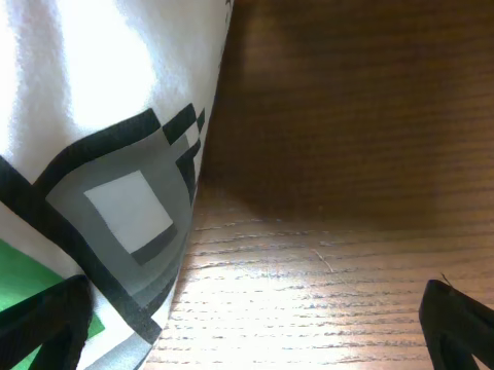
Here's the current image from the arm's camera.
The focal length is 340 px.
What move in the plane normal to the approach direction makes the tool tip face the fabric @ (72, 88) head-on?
4.0 centimeters to the left, 6.0 centimeters up.
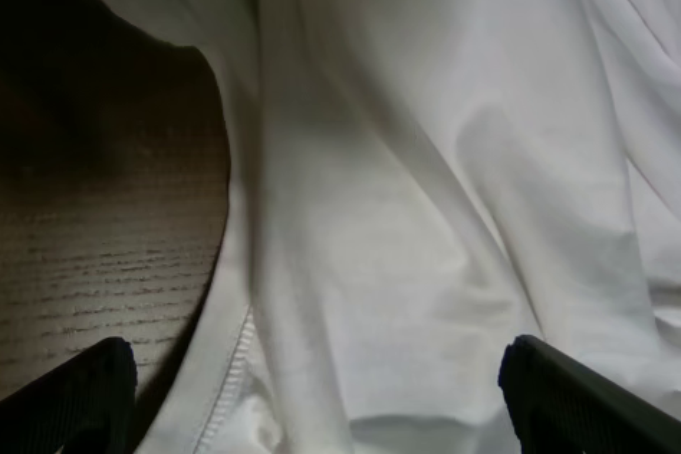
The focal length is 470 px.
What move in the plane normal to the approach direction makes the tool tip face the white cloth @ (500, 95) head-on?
6.6 centimeters to the right, 3.1 centimeters up.
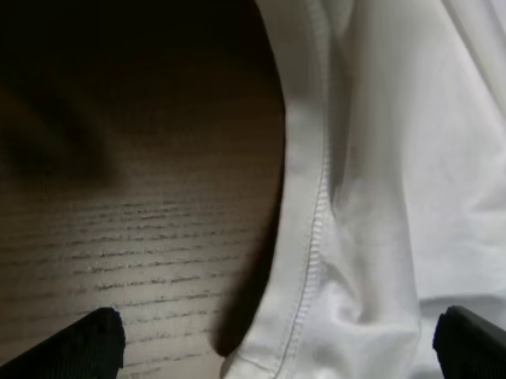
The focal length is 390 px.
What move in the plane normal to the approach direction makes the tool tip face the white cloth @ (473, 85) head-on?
8.5 centimeters to the right, 3.8 centimeters up.
